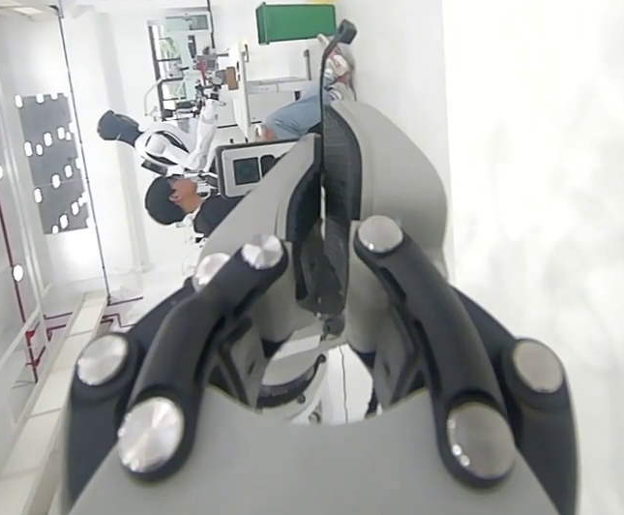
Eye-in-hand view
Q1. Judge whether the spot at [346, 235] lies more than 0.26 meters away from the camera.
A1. No

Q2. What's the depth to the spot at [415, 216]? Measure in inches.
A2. Approx. 3.9 inches

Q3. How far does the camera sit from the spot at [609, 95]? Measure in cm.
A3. Approx. 23.6 centimeters

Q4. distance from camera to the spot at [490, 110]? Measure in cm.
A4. Approx. 34.2 centimeters

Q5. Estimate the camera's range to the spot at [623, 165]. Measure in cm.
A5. Approx. 24.4 centimeters

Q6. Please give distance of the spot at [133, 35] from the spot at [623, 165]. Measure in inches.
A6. Approx. 275.9 inches

